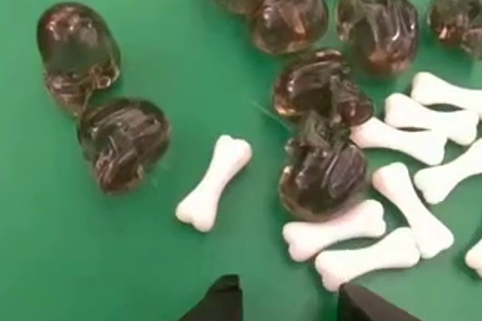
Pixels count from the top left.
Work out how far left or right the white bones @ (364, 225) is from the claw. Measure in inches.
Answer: Right 0.7 inches
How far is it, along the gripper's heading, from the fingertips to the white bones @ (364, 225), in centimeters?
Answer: Approx. 1.6 centimeters
